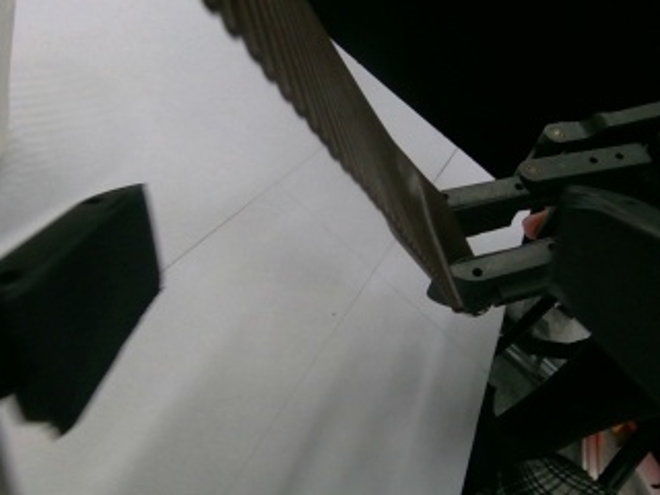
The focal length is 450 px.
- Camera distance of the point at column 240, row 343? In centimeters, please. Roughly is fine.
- approximately 23 centimeters
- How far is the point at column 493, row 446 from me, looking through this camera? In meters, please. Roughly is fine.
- approximately 0.34 meters
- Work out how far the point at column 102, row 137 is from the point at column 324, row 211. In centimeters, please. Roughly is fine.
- approximately 15 centimeters
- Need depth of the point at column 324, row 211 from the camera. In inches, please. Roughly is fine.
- approximately 13 inches
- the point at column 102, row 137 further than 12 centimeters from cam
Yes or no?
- yes
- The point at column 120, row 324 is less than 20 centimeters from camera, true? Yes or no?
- yes
